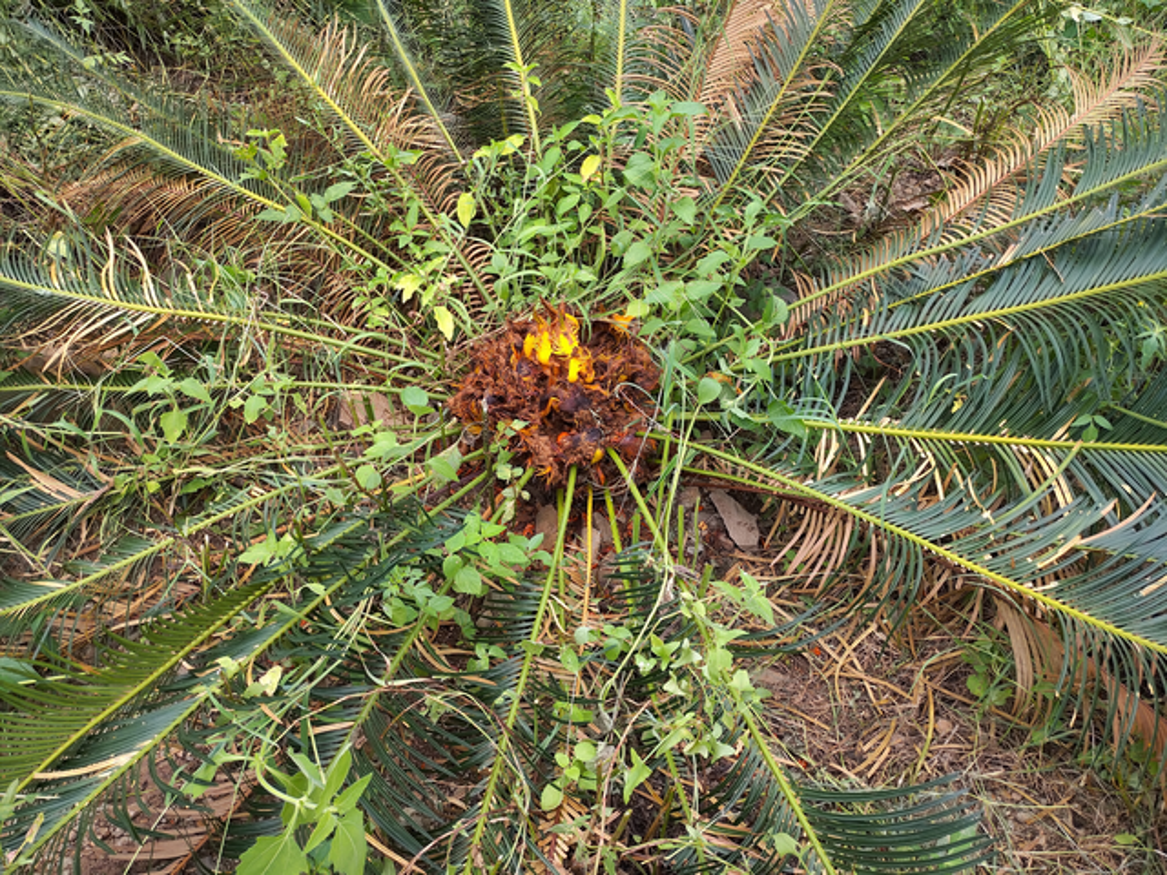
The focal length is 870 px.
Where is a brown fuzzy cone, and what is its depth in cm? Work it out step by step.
Pixel: (560, 389)
Opposite edges: (460, 387), (653, 391)
Size in the image = sqrt((653 - 460)^2 + (391 - 387)^2) = 193 px
Actual size: about 31.0 cm
Distance from the camera = focal length * actual size / size in the image = 870 * 31.0 / 193 = 139.7 cm
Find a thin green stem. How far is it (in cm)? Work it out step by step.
Pixel: (520, 680)
Opposite edges: (469, 874), (575, 469)
Size in the image = sqrt((575 - 469)^2 + (874 - 469)^2) = 419 px
Actual size: about 51.5 cm
Distance from the camera = focal length * actual size / size in the image = 870 * 51.5 / 419 = 106.9 cm
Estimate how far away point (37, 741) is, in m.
0.985
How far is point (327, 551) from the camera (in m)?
1.187
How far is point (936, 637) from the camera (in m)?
1.314
